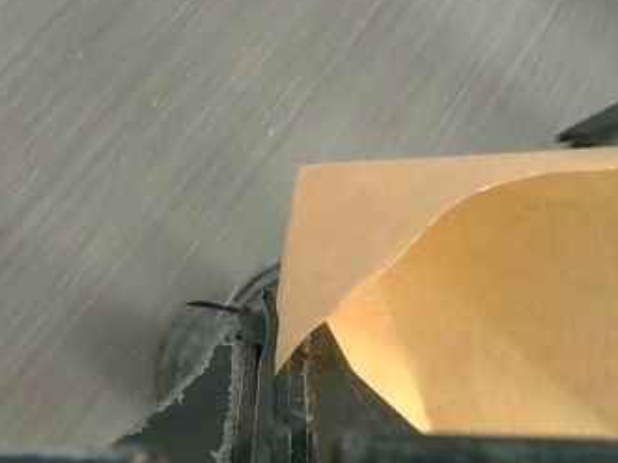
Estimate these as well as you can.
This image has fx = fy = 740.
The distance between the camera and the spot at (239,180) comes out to 21.8 inches.
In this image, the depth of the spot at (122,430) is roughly 19.0 inches.
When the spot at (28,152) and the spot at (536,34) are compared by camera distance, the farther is the spot at (536,34).
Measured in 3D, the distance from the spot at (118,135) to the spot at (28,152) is 2.5 inches.
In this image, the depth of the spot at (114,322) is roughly 19.6 inches.
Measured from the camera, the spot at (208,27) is 22.6 inches away.
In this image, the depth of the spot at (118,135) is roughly 20.8 inches.
